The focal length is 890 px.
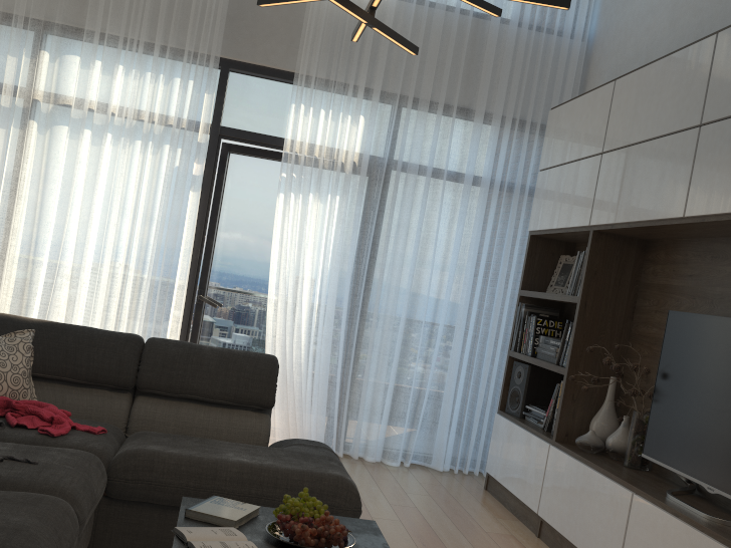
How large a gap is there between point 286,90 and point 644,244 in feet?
8.72

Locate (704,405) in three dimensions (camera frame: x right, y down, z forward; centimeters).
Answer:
(141, 55, 368)

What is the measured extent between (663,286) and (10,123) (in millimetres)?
4047

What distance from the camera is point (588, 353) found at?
4.73 metres

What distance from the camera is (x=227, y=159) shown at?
6.20m

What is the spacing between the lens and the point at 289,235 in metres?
5.84

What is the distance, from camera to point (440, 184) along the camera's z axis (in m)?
5.97

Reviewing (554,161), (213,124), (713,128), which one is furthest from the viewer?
(213,124)

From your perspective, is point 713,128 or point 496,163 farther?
point 496,163

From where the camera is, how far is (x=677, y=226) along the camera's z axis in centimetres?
392

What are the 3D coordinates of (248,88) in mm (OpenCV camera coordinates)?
(-788, -1245, 6070)

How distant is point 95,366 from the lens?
160 inches

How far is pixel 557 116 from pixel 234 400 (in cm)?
277

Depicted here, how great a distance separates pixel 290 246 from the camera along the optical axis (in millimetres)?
5789

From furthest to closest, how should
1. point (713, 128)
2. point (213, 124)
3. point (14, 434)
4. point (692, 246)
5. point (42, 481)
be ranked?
1. point (213, 124)
2. point (692, 246)
3. point (713, 128)
4. point (14, 434)
5. point (42, 481)

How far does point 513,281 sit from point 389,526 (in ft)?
7.64

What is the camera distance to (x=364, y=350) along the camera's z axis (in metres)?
5.96

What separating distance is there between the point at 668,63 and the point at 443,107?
79.4 inches

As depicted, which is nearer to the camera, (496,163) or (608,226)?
(608,226)

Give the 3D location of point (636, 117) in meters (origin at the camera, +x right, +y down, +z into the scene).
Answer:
(1.33, -0.76, 4.40)

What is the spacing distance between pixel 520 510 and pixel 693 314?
173 centimetres

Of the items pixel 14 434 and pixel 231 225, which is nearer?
pixel 14 434

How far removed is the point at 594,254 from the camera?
15.5ft
